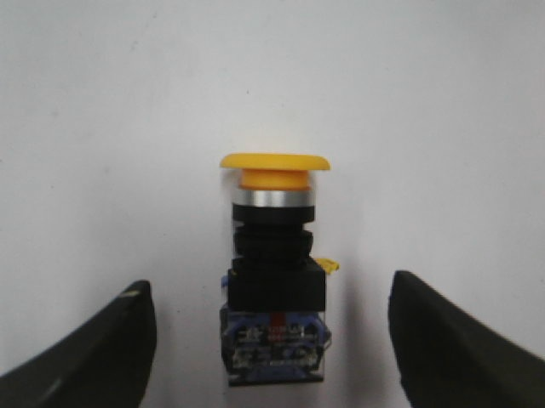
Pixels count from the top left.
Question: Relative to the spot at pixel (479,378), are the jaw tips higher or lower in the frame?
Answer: In the frame, the jaw tips appear higher than the spot at pixel (479,378).

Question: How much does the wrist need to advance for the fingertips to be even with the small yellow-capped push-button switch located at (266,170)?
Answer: Something like 2.5 cm.

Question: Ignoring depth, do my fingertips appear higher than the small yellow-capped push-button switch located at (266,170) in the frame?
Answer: No.

